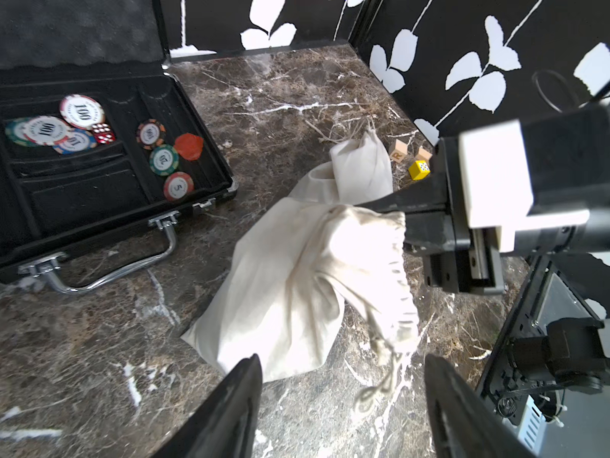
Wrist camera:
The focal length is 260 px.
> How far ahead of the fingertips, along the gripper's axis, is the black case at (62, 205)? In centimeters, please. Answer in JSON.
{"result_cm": 20.0}
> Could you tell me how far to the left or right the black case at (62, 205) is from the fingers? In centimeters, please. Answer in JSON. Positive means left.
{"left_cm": 31.1}
